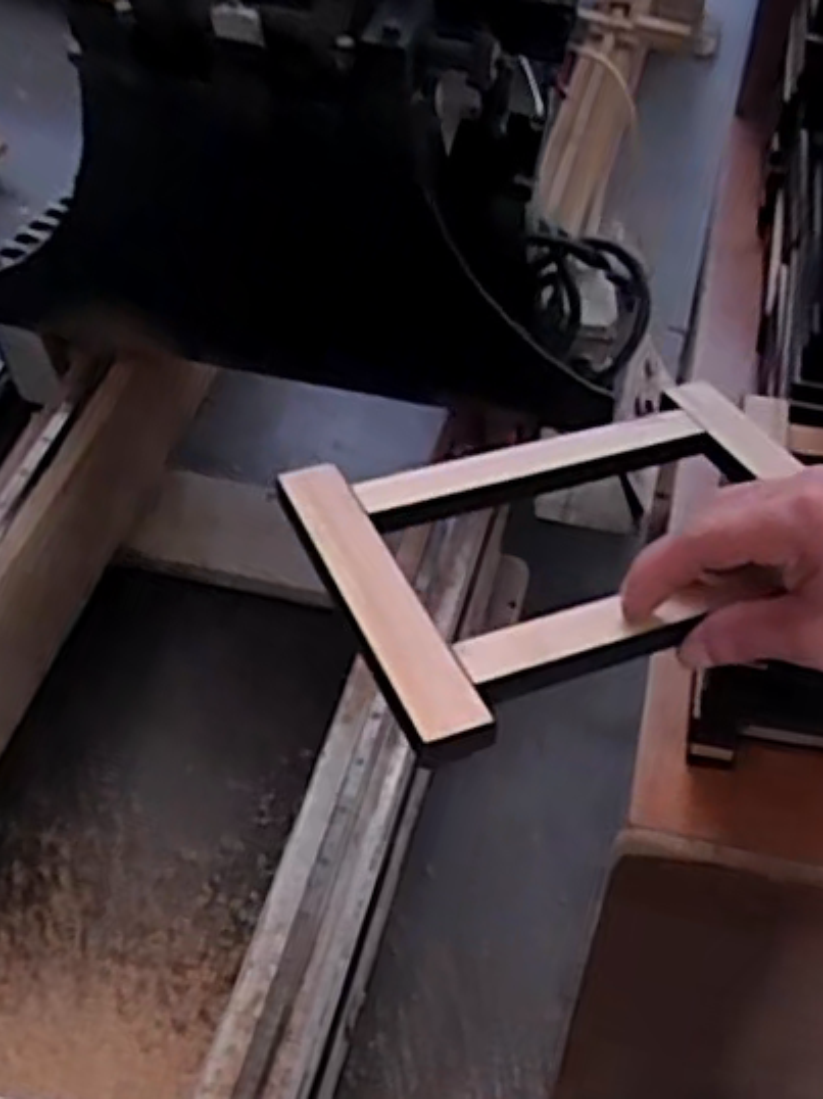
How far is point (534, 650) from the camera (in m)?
0.51
